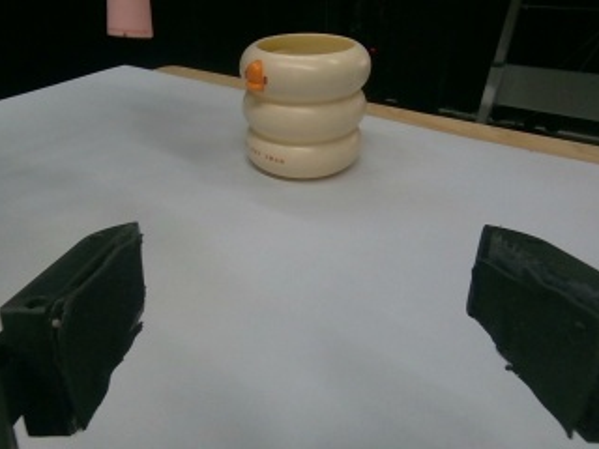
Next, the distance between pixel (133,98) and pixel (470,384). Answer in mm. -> 496 mm
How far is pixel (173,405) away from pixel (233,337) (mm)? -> 44 mm
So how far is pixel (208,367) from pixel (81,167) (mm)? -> 256 mm
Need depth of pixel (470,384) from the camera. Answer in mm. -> 189 mm
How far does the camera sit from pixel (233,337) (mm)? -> 206 mm
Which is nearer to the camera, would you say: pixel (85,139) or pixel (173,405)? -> pixel (173,405)
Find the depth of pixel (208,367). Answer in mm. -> 192 mm
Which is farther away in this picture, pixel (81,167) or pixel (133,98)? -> pixel (133,98)
